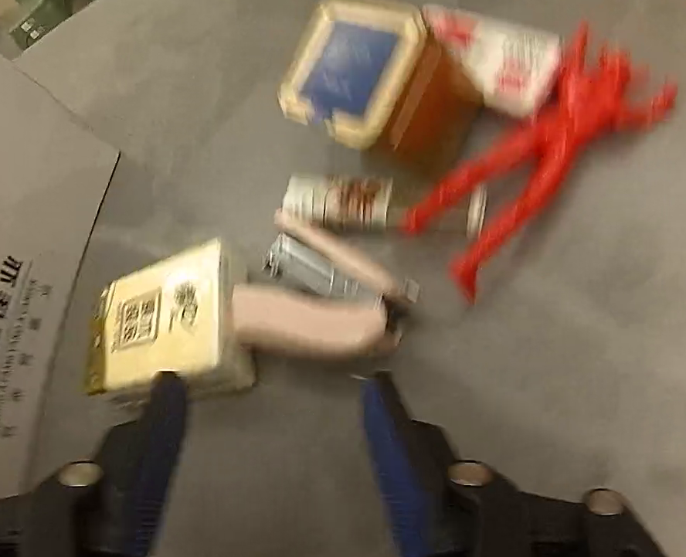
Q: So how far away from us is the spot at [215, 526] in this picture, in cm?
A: It's 14 cm away.
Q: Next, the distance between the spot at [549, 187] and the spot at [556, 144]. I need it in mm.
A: Best guess: 16 mm.
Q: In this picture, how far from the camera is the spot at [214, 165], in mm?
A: The spot at [214, 165] sits about 214 mm away.
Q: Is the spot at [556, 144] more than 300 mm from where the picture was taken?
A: No.
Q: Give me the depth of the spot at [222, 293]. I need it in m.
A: Roughly 0.15 m.
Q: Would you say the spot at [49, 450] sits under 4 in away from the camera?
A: No.
